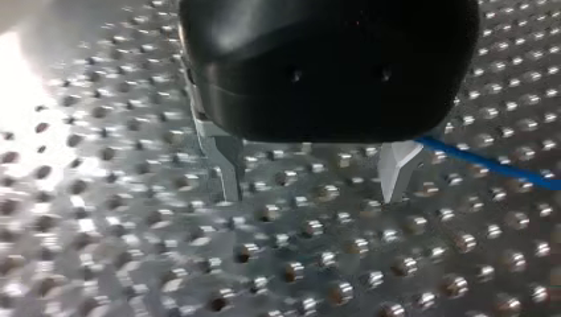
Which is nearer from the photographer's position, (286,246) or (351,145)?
(286,246)

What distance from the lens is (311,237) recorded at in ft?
0.55

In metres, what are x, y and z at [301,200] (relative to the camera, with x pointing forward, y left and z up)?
(0.177, -0.007, -0.013)

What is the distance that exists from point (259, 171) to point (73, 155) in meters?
0.09

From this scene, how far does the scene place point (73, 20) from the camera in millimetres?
248

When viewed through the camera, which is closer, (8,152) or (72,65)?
(8,152)

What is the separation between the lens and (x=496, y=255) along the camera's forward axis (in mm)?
165

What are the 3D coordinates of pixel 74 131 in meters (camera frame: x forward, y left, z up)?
(0.197, 0.102, 0.019)

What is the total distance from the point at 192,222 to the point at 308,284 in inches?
2.16

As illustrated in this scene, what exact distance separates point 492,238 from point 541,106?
0.09 m

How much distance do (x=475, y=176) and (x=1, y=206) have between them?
0.688ft

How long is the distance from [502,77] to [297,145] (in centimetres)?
12.9

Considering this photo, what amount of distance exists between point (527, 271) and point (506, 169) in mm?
46

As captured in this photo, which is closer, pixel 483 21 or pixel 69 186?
pixel 69 186

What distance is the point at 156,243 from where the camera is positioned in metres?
0.16

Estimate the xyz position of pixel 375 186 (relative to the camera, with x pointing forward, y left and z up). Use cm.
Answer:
(18.3, -4.1, -0.7)

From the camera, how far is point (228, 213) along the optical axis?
6.80 inches

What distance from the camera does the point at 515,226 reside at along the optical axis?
17.3 cm

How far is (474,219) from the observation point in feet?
0.57

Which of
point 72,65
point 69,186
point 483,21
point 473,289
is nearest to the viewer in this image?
point 473,289

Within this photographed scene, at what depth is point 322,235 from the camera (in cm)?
16.7

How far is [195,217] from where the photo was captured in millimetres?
171

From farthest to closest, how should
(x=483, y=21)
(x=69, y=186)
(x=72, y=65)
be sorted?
(x=483, y=21), (x=72, y=65), (x=69, y=186)
